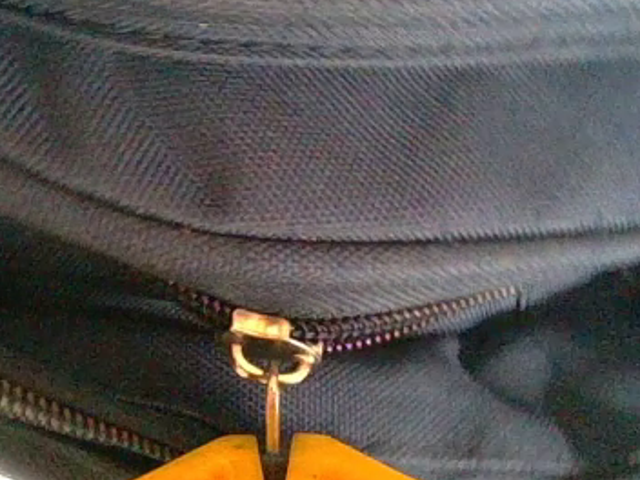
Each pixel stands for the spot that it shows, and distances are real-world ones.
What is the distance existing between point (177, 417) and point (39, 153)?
4.2 cm

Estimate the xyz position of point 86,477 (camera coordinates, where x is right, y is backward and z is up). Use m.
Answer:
(-0.034, -0.102, -0.034)

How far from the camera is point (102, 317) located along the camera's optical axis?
10.3 cm

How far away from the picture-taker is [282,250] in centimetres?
9.6

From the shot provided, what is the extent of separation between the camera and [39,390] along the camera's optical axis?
0.323ft

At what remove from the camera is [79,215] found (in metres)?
0.094

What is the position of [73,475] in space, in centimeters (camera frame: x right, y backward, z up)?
(-3.5, -10.2, -3.4)

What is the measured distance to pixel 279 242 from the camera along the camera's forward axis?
0.314 ft

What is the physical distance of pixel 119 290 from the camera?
10.2cm

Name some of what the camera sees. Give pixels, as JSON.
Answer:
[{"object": "zip", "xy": [404, 319]}]

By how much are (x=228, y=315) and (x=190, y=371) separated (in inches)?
0.40

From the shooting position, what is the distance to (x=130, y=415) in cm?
10.1

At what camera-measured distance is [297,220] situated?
96 millimetres

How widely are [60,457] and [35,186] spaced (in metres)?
0.039
